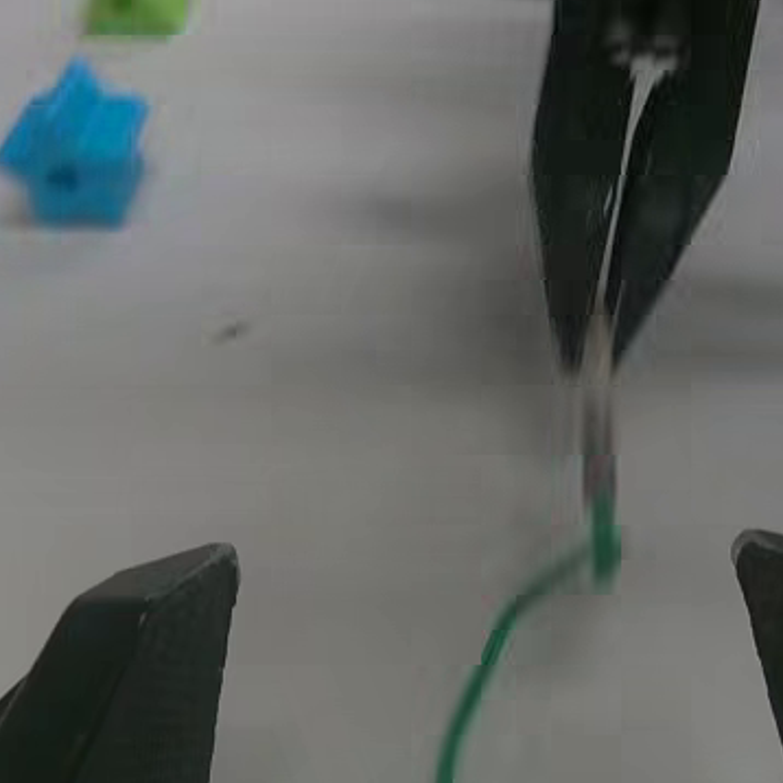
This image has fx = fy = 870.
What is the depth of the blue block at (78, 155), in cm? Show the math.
Physical span ≈ 3.7 cm
Edges: (40, 217), (117, 95)
Apparent span = sqrt((117 - 40)^2 + (217 - 95)^2) = 144 px
Depth = focal length * physical span / apparent span = 870 * 3.7 / 144 = 22.4 cm
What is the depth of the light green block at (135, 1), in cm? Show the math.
Physical span ≈ 3.3 cm
Edges: (90, 1), (189, 1)
Apparent span = 189 - 90 = 99 px
Depth = focal length * physical span / apparent span = 870 * 3.3 / 99 = 29.0 cm
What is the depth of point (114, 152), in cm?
21.0
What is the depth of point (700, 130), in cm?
14.6
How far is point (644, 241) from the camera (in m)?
0.15
